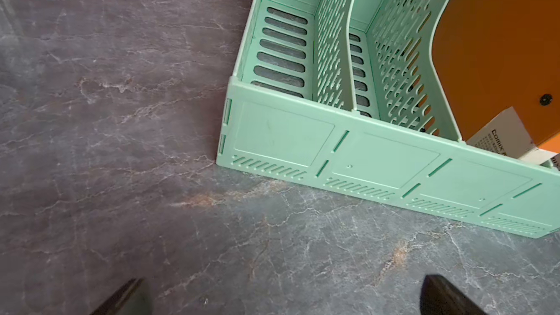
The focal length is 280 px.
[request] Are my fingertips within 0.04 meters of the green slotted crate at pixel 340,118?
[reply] No
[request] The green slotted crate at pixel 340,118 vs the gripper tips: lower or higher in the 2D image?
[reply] Higher
